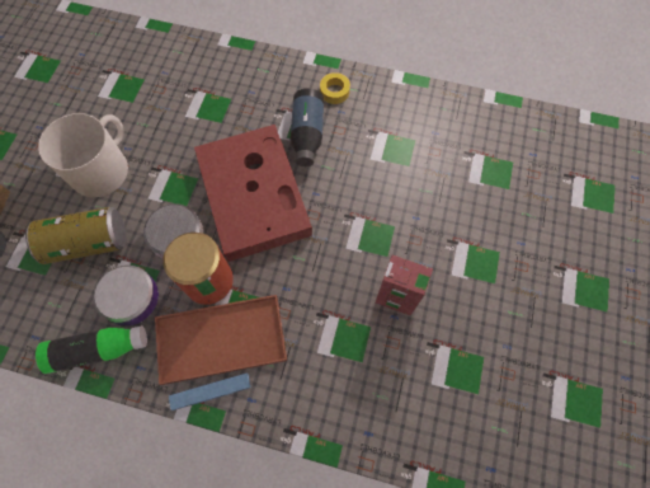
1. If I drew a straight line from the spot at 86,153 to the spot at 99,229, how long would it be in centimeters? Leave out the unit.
19.1
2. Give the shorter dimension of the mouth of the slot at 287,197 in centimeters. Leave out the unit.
2.3
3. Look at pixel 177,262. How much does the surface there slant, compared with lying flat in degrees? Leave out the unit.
0
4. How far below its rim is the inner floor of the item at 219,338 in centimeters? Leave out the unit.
1.1
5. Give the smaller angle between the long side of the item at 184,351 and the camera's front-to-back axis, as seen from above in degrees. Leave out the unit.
80
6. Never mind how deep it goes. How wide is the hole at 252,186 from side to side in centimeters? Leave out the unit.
2.1
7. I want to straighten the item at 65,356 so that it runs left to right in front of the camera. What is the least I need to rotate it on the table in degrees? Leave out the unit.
12
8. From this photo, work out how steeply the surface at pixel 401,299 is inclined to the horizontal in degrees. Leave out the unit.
90
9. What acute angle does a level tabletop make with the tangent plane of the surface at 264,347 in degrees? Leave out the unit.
0
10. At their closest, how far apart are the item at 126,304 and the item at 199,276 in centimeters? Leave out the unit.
3.9
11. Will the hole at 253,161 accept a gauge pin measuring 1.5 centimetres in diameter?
yes
